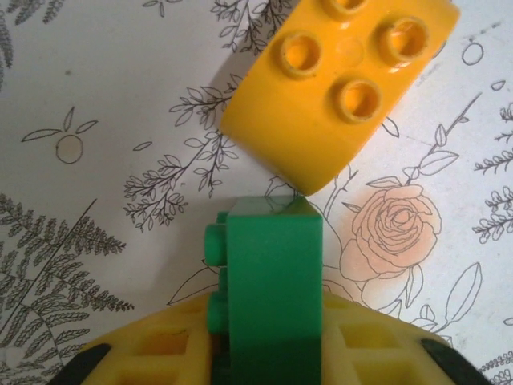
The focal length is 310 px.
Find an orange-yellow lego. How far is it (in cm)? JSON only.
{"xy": [342, 59], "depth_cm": 7.0}
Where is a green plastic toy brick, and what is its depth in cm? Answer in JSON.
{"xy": [266, 241], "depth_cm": 6.2}
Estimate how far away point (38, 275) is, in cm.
9.4
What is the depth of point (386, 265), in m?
0.10
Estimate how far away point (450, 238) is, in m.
0.09
